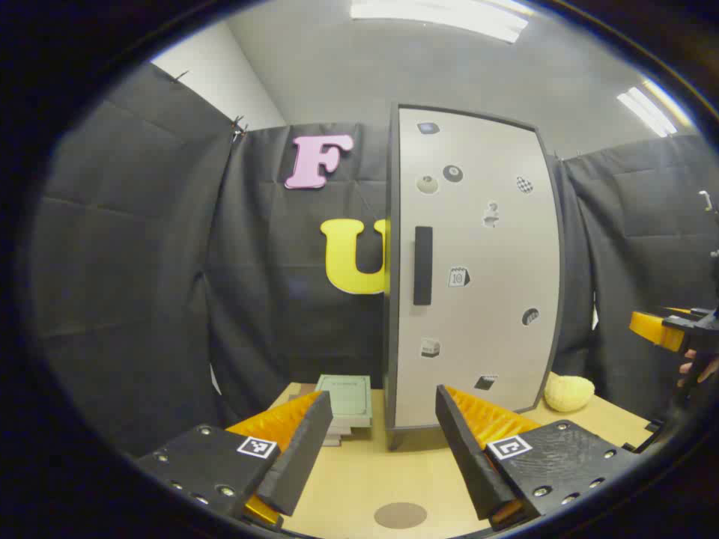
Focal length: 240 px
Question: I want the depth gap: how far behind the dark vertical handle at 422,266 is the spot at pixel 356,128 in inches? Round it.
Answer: about 23 inches

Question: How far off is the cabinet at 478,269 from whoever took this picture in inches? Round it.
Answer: about 16 inches

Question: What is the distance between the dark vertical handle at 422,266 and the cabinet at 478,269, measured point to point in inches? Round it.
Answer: about 5 inches

